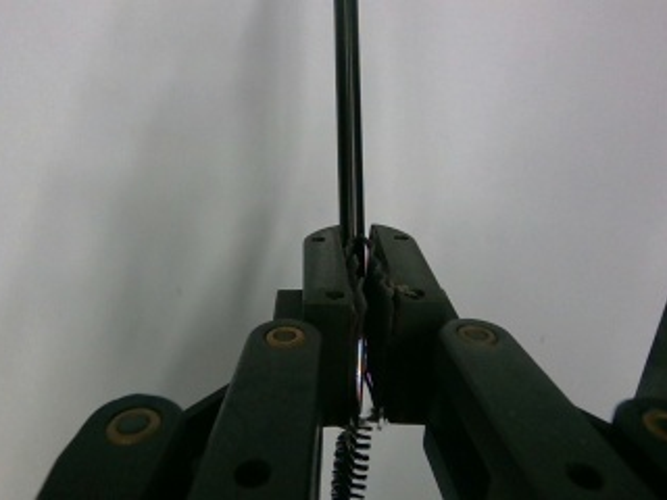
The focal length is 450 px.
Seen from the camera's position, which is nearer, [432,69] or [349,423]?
[349,423]

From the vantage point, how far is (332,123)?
172mm

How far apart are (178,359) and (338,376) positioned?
4.32 inches

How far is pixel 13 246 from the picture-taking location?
16.7 centimetres

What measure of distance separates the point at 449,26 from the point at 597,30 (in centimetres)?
5.7

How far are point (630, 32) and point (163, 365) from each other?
220 millimetres

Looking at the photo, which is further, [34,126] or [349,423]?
[34,126]

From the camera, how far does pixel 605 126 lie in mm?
177

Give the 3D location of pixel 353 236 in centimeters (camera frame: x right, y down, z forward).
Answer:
(0.4, -0.3, 10.2)

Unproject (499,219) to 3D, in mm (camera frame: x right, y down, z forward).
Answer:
(63, -12, 175)

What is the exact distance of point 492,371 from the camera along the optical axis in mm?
65

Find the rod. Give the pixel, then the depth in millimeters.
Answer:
(349, 115), 97 millimeters

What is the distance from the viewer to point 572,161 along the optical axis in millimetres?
177

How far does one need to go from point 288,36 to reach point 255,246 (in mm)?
81

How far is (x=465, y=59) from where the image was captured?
17.4 centimetres

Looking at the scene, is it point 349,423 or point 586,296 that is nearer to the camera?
point 349,423

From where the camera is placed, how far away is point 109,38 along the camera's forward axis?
16.8cm

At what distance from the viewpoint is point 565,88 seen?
0.176 meters
